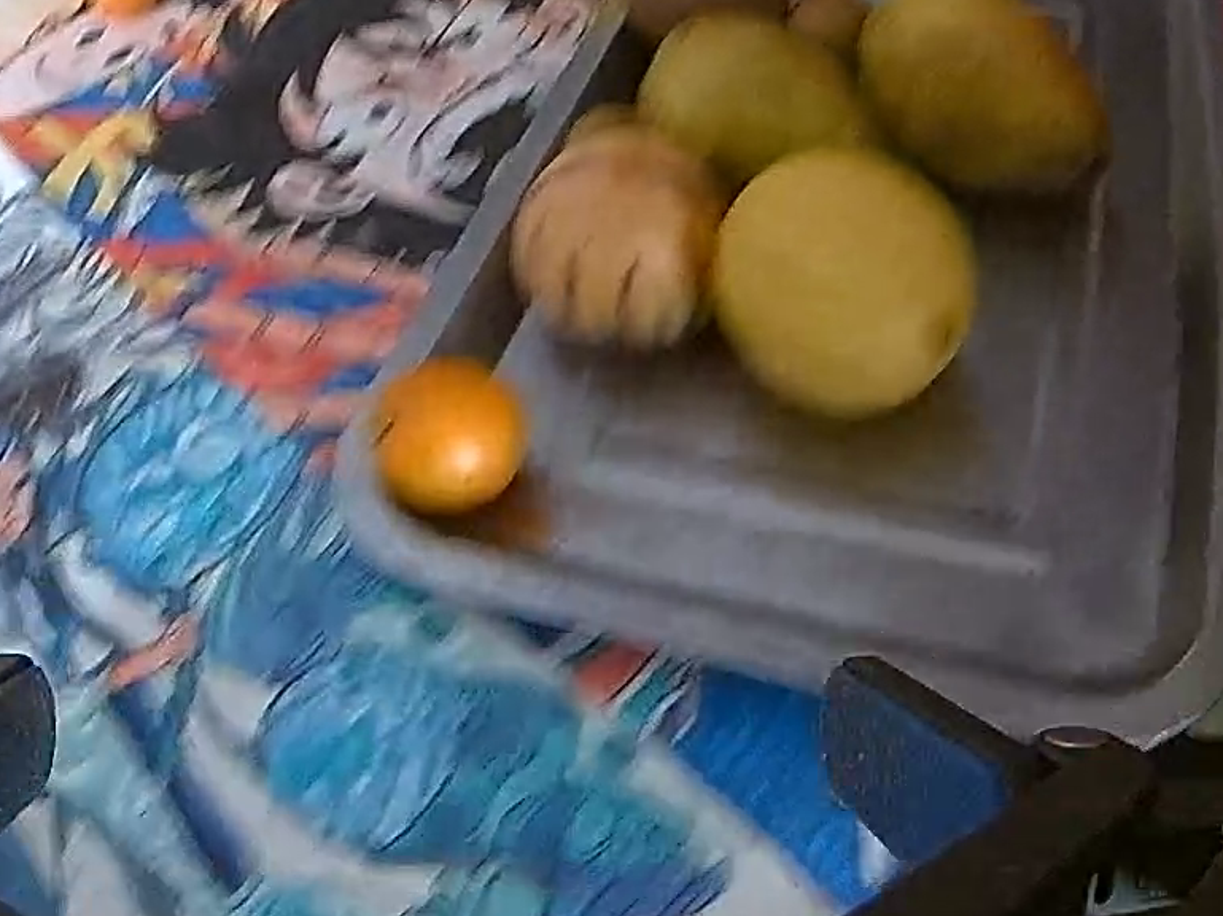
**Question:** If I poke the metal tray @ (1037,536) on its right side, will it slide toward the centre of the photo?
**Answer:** yes

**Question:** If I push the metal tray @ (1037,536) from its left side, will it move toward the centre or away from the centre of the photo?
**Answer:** away from the centre

